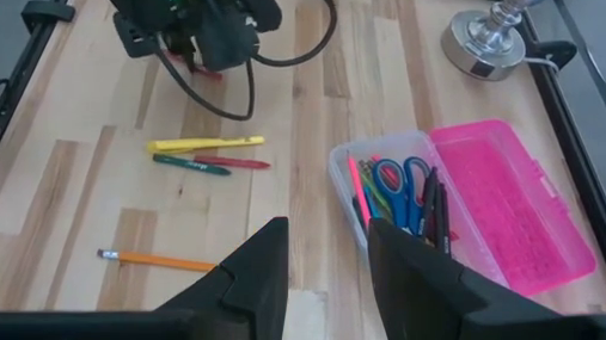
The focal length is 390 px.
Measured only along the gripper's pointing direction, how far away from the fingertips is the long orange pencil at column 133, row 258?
0.230m
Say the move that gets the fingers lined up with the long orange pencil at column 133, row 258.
0.168m left, 0.163m down
